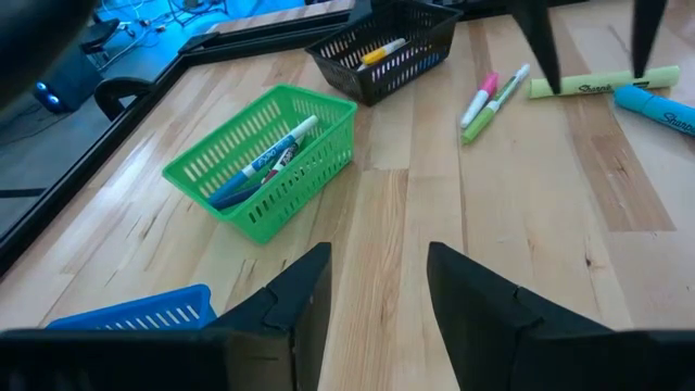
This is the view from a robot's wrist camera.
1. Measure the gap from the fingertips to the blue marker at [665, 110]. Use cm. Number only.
30.7
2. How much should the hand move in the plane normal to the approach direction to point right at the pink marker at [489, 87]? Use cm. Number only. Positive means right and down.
(13.0, -4.1)
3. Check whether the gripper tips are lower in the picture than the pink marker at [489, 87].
yes
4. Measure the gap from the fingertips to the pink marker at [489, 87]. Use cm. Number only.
30.8
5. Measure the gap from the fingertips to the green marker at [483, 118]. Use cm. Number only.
26.4
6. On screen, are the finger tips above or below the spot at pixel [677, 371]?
above
